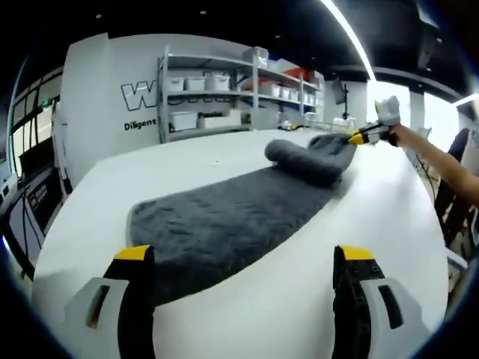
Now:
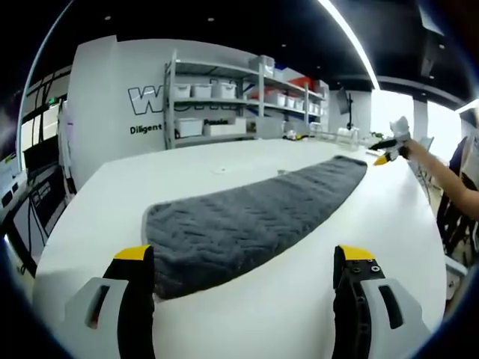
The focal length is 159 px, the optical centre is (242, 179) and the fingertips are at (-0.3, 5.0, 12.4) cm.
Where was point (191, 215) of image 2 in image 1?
[176, 212]
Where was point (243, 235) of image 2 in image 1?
[233, 231]
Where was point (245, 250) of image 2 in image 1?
[236, 248]
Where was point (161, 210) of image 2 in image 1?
[146, 208]
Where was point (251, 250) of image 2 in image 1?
[241, 248]
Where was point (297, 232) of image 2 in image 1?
[290, 226]
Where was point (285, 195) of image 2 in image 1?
[277, 187]
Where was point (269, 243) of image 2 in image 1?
[261, 239]
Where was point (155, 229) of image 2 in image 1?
[139, 229]
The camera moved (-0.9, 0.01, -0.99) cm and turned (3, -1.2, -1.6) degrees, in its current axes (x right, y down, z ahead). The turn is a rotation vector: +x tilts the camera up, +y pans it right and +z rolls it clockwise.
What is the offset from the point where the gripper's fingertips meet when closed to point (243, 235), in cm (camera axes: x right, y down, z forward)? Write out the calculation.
Same point in image 1: (233, 231)
Lens distortion: small
With the camera's turn undone = (233, 231) rotated by (-3, 1.2, 1.6) degrees = (235, 240)
Parallax in x = 235 − 243 = -8 px, too small to triangulate
Depth by eye ≈ 17.8 cm
Right of the camera ≈ 0.1 cm
Down from the camera ≈ 6.5 cm
From the fingertips = (right, down, depth) − fingertips = (0.1, 6.5, 17.8) − (-0.3, 5.0, 12.4) = (0.4, 1.5, 5.4) cm
Would closing now pinch that exact spot? no
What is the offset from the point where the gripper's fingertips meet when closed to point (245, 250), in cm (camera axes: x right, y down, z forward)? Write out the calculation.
Same point in image 1: (236, 248)
Lens distortion: small
With the camera's turn undone = (236, 248) rotated by (-3, 1.2, 1.6) degrees = (237, 258)
Parallax in x = 237 − 245 = -8 px, too small to triangulate
Depth by eye ≈ 15.3 cm
Right of the camera ≈ 0.3 cm
Down from the camera ≈ 7.3 cm
From the fingertips = (right, down, depth) − fingertips = (0.3, 7.3, 15.3) − (-0.3, 5.0, 12.4) = (0.6, 2.3, 2.9) cm
Would closing now pinch that exact spot? no
